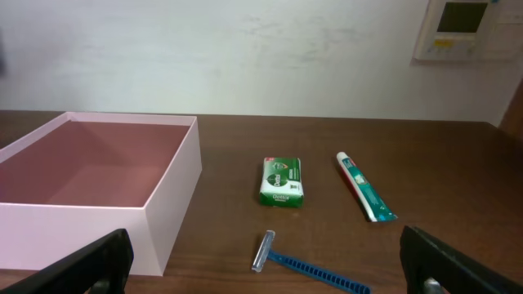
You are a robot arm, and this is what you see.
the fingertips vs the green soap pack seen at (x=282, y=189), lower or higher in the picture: Lower
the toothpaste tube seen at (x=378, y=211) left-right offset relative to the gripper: Right 15.1 cm
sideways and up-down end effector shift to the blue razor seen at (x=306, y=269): Right 4.7 cm, then down 15.5 cm
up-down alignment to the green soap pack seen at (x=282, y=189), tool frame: Down 12.4 cm
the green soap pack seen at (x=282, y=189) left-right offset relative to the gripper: Right 2.9 cm
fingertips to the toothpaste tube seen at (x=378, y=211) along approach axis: 20.1 cm
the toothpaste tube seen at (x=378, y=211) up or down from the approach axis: Down
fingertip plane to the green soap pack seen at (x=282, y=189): 22.1 cm
